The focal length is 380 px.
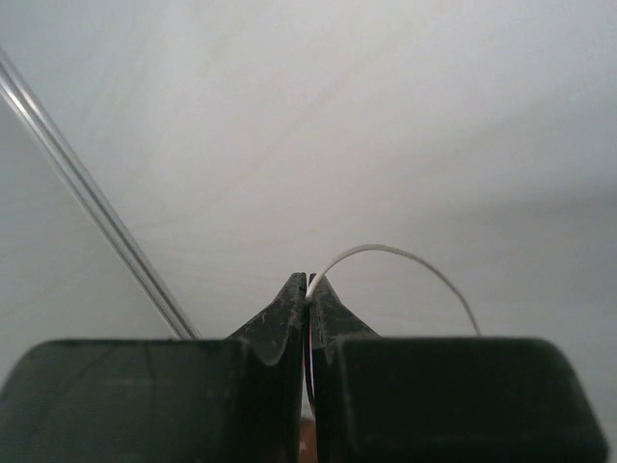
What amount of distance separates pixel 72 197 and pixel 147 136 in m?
0.27

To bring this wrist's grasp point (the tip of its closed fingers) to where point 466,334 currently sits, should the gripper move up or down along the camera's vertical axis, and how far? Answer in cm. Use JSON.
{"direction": "down", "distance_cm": 10.3}

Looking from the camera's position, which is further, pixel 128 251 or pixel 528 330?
pixel 128 251

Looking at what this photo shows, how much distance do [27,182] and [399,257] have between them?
61.8 centimetres

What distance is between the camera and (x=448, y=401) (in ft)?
0.10

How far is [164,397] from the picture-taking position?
0.03 meters

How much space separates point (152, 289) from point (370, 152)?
58.0cm

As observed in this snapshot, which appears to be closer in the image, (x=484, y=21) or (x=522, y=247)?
(x=484, y=21)

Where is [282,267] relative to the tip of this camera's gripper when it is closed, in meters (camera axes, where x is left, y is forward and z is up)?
(0.035, 0.399, -0.030)

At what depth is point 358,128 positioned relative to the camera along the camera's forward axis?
1.215 feet

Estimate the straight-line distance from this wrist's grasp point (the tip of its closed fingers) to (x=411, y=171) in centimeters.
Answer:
25.7

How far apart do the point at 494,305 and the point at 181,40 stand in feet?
1.46

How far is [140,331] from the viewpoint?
2.482ft

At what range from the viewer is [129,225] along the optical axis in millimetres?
697

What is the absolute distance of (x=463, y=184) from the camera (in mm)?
354

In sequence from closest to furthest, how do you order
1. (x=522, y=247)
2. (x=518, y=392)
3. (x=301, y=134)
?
(x=518, y=392)
(x=522, y=247)
(x=301, y=134)

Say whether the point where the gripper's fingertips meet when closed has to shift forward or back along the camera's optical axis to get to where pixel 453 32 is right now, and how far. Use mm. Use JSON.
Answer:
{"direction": "forward", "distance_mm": 142}

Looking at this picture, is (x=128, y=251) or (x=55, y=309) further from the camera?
(x=128, y=251)

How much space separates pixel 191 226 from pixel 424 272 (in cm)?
36.4

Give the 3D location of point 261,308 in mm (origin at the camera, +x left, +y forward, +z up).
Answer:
(83, 637, -124)

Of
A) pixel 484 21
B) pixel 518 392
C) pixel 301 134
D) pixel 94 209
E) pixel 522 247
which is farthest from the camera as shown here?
pixel 94 209

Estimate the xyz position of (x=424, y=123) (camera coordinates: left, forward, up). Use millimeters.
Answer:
(-102, 339, 99)

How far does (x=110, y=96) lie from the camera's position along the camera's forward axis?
0.51 m

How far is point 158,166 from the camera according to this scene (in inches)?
21.67

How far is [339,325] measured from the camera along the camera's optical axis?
0.293ft

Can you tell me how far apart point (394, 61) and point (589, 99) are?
0.491 feet

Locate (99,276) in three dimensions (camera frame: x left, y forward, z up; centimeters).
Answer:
(39.7, 70.6, -7.9)
